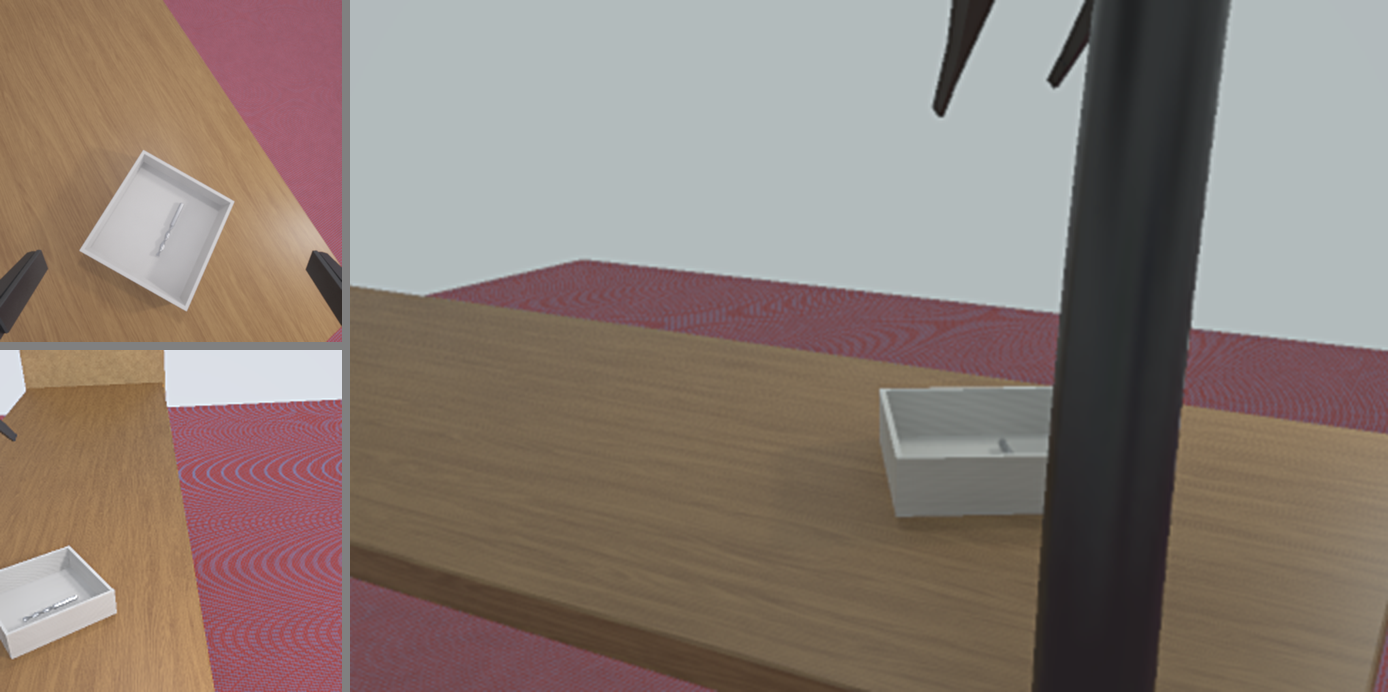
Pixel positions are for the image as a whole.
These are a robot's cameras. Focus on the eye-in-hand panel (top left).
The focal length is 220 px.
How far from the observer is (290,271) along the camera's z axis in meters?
0.403

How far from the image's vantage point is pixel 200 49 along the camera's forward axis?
1.702m

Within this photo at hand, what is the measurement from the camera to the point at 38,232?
0.357 metres

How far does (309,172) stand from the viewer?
155.2 centimetres

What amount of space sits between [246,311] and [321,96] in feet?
6.420

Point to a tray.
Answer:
[149, 226]

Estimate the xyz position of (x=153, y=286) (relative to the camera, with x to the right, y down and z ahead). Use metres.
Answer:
(-0.027, 0.173, 0.327)

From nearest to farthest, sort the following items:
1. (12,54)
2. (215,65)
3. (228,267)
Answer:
(228,267) < (12,54) < (215,65)

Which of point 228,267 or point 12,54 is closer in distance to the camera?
point 228,267

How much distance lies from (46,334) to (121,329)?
0.108 metres

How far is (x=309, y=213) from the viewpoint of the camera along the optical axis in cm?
146.8

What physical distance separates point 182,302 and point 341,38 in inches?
104.91

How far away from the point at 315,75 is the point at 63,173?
84.51 inches

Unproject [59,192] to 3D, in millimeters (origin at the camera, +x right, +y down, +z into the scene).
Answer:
(-194, 38, 378)

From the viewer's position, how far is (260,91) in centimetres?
168.3

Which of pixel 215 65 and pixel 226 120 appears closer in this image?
pixel 226 120

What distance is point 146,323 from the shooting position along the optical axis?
0.346 metres

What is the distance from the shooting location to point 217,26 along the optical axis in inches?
70.72
